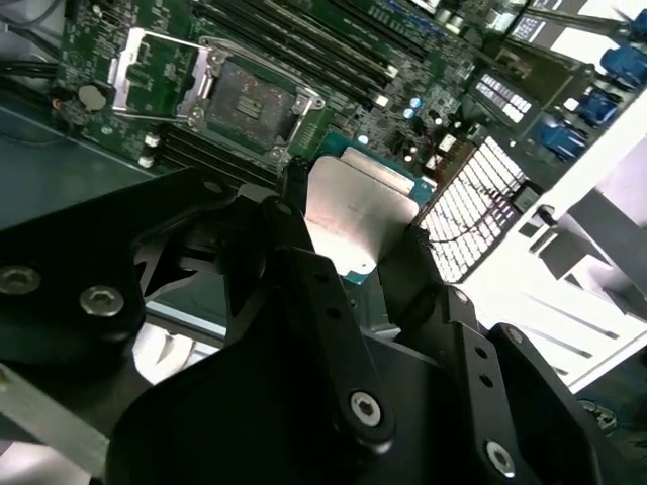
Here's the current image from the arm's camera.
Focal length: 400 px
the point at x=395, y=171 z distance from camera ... 5.5 inches
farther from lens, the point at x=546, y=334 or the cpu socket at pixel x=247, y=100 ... the point at x=546, y=334
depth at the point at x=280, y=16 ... 11.1 inches
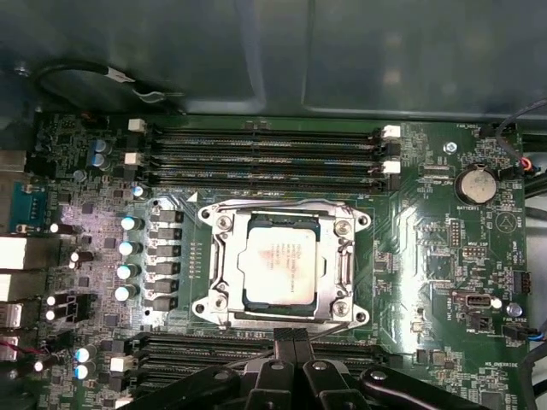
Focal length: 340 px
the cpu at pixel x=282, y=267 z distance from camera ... 7.6 inches
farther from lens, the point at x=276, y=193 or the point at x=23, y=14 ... the point at x=276, y=193
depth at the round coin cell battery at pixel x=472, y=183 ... 7.7 inches
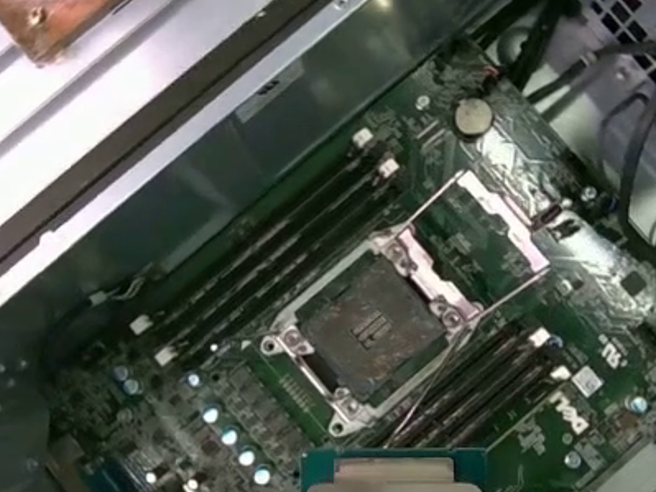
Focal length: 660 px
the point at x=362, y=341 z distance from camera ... 13.4 inches
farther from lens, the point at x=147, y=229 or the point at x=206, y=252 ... the point at x=206, y=252
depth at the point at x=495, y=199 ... 11.6 inches
